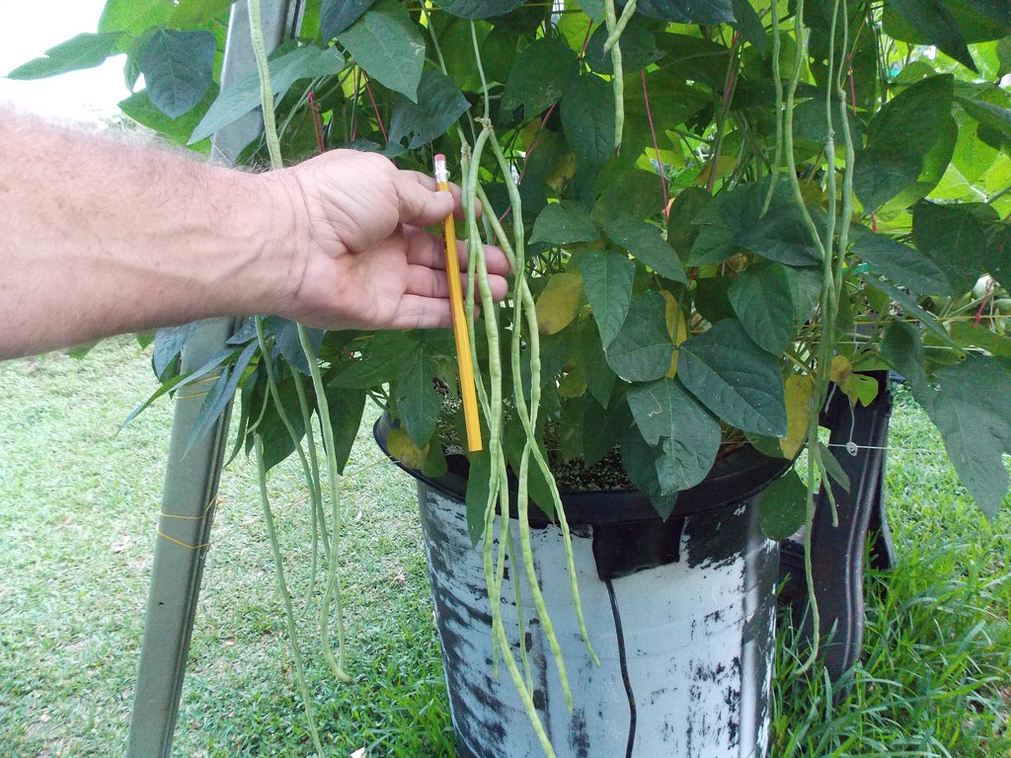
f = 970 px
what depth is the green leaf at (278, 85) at Its depth is about 611 mm.
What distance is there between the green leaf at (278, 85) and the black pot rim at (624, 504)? Around 452 mm, point to point.
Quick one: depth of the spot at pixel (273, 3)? It's 761 mm away.
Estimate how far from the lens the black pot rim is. About 850 mm from the camera.
